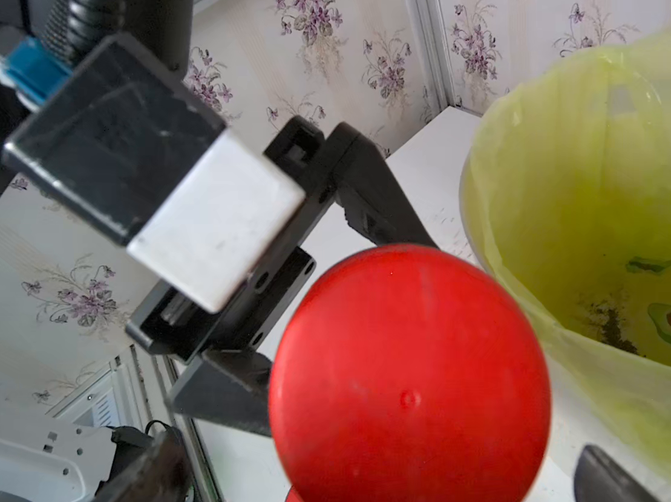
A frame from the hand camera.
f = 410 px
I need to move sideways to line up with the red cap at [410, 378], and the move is 8 millimetres to the right.
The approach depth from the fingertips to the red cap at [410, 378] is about 6 millimetres.
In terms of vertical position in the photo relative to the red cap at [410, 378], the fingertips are further down.
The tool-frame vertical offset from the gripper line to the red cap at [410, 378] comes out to 20 millimetres up.
